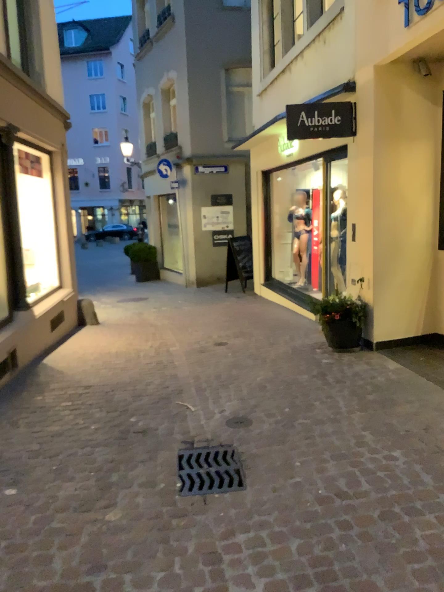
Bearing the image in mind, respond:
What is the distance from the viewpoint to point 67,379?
15.4ft

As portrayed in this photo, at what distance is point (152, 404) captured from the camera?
3.98 meters

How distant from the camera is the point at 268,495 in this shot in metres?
2.58

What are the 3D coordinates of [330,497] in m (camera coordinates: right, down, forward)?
(0.55, 1.05, 2.50)

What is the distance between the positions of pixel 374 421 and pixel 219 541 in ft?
5.26

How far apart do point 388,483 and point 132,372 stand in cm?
290

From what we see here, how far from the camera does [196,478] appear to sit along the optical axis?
111 inches

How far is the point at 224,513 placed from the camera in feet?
7.98

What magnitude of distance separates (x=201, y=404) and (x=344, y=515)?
1.80m

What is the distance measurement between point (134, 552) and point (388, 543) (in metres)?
1.09

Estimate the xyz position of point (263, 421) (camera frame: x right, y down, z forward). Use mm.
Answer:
(306, 945, 3561)

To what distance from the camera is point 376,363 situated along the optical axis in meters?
4.70

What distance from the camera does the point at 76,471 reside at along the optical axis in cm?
287

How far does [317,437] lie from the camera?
3.22 meters

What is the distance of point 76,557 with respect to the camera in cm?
210

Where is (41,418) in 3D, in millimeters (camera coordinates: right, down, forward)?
(-1343, 966, 3707)
